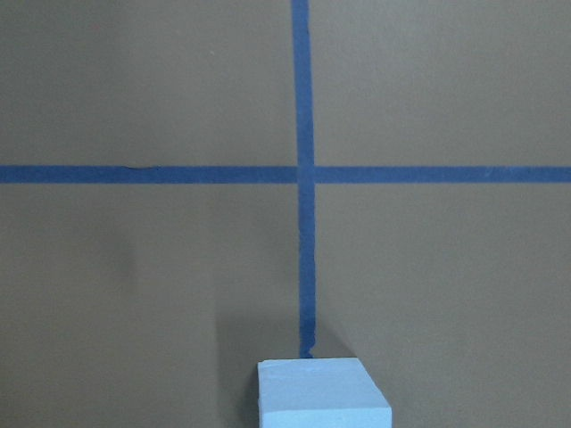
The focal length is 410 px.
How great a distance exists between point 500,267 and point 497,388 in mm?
76

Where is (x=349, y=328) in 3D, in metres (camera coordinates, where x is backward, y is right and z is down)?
(-0.245, 0.038, 0.067)

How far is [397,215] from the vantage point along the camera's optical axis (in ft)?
0.801

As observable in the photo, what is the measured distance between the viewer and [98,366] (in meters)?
0.235

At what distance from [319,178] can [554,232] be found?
0.485ft

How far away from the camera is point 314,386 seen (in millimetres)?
203

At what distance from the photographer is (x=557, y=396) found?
0.844 ft

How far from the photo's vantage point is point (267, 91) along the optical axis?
23.4 cm

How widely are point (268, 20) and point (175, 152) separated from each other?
0.091m

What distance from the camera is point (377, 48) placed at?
0.238m

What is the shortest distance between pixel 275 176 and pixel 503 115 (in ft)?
0.462

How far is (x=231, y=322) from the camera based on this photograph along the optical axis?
240 millimetres

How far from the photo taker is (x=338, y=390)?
19.8cm

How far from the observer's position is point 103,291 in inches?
9.17

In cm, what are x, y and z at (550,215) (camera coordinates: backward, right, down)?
(-25.1, 16.1, 0.0)

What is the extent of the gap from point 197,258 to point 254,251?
3.3 centimetres

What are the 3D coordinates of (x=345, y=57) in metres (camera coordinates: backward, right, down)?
(-0.237, 0.034, -0.091)

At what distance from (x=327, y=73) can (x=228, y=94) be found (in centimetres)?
5.8
